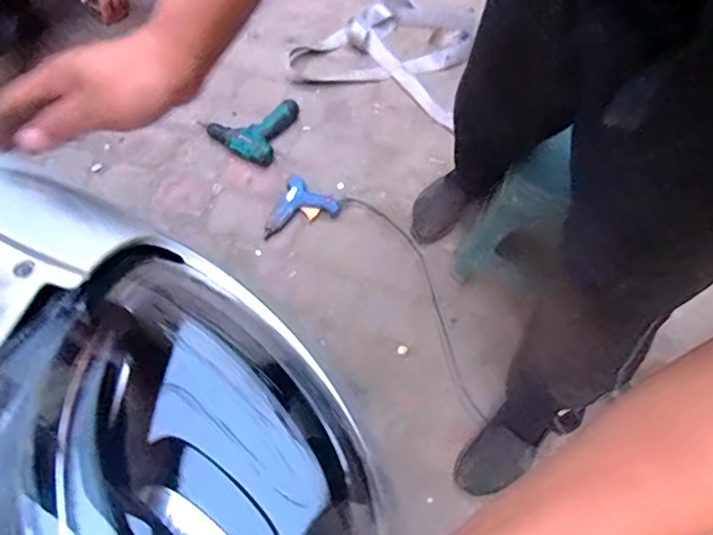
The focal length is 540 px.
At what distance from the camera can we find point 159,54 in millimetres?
366

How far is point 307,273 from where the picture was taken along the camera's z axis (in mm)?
1225

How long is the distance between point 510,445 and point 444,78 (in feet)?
3.100

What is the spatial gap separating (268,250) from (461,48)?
791mm

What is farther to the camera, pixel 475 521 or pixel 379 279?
pixel 379 279

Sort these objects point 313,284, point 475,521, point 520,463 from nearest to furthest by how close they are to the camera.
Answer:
point 475,521 < point 520,463 < point 313,284

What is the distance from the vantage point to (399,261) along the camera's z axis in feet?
4.141

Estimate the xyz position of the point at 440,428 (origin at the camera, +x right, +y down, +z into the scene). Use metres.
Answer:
(0.166, 0.320, 1.090)

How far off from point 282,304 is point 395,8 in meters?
0.951

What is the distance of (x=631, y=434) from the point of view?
1.025ft

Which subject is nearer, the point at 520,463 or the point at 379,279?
the point at 520,463

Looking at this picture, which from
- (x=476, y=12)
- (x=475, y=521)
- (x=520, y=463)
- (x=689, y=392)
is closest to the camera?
(x=689, y=392)

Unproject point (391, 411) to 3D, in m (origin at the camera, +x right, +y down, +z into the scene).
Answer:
(0.069, 0.290, 1.106)

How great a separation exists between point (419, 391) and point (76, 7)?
1.301 meters

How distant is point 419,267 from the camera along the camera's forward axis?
1256 millimetres

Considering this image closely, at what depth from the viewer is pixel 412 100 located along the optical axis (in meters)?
1.432

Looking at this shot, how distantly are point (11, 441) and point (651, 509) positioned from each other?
0.335 m

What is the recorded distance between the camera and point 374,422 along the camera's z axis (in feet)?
3.581

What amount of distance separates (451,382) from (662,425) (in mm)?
848

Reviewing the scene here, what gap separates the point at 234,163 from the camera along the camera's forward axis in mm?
1325

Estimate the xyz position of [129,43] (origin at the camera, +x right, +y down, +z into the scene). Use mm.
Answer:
(-159, -157, 372)

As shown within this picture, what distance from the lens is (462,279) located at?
1.243 metres

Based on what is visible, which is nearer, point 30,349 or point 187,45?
point 30,349
